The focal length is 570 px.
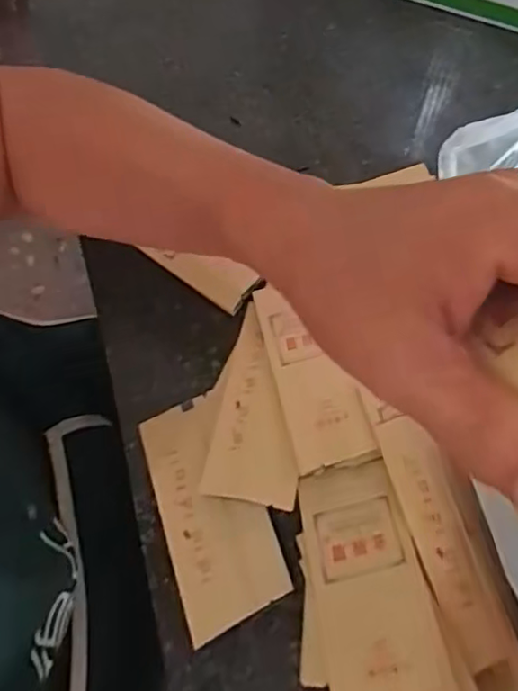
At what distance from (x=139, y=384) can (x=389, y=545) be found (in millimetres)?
168

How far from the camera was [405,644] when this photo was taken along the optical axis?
0.307 m

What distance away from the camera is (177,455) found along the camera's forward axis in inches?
14.71

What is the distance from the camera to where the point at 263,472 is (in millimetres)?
355

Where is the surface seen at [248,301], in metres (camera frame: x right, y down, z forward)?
(-0.004, -0.036, 0.390)

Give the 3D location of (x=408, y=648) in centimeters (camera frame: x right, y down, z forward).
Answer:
(7.1, 12.0, 30.6)

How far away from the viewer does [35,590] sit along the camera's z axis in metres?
0.313

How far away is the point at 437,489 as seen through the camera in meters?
0.337

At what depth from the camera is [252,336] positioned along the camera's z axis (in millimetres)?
383

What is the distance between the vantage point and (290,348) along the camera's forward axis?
0.371m

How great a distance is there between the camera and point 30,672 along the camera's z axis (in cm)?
30.7

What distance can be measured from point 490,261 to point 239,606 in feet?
0.832

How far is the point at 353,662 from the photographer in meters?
0.309

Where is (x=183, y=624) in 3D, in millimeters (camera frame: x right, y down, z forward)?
(-31, 122, 356)
